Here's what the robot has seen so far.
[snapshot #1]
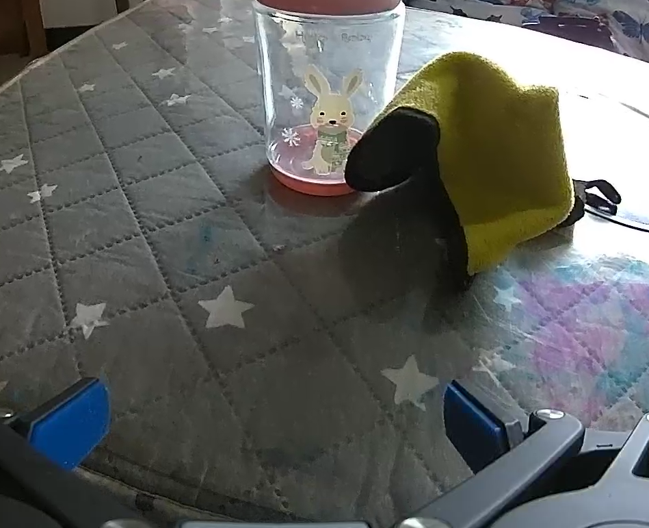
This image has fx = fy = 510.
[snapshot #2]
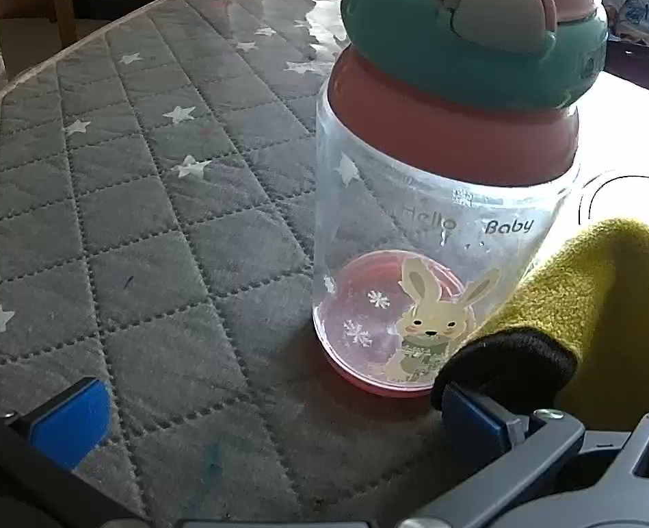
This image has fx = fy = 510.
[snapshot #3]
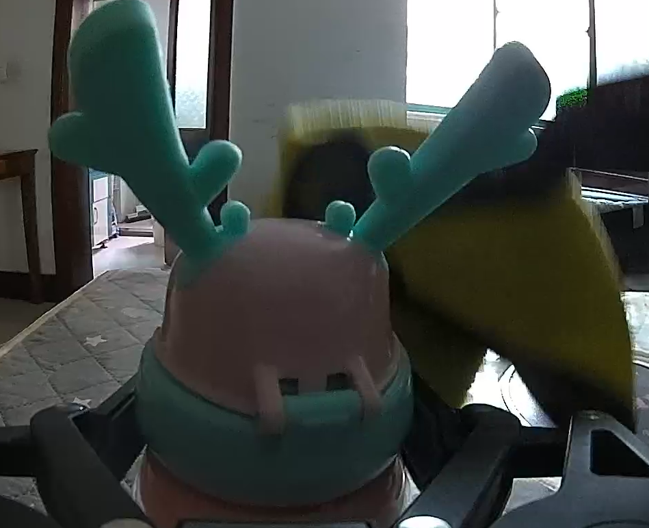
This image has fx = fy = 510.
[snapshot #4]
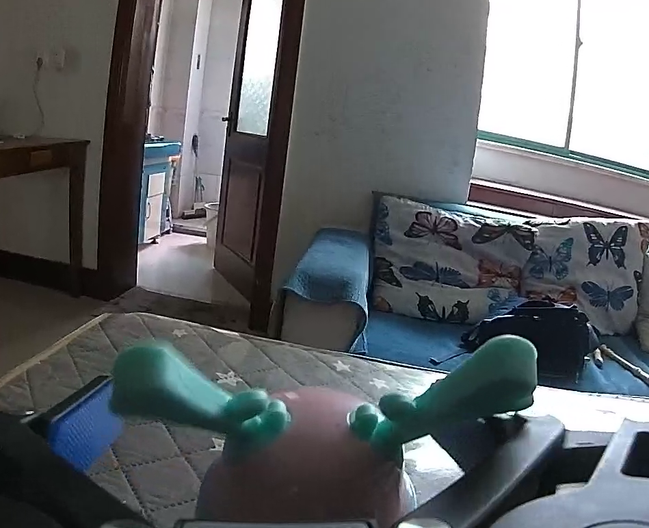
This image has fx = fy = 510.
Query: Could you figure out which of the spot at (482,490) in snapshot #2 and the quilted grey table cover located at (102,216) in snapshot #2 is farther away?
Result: the quilted grey table cover located at (102,216) in snapshot #2
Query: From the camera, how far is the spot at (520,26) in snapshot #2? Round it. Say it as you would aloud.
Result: nine centimetres
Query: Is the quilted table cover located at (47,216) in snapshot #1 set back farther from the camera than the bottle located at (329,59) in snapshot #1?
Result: yes
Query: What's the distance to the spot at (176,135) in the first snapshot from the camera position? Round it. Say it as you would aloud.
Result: thirty-seven centimetres
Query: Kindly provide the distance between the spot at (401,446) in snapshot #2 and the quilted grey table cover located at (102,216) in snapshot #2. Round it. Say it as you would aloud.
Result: twenty centimetres
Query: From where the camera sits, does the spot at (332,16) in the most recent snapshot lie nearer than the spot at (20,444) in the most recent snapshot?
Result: no
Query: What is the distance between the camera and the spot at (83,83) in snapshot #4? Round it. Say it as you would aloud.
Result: two hundred fourteen centimetres
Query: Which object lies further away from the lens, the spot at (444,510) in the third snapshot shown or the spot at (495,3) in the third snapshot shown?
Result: the spot at (495,3) in the third snapshot shown
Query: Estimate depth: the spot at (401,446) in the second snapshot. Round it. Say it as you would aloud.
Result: nineteen centimetres
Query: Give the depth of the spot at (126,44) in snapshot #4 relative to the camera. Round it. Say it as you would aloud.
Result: two hundred eight centimetres
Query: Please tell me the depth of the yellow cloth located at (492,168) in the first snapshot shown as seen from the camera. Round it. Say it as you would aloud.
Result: twenty-six centimetres
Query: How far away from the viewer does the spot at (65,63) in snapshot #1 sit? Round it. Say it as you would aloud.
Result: forty-nine centimetres
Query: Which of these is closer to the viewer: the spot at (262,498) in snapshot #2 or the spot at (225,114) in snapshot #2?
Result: the spot at (262,498) in snapshot #2
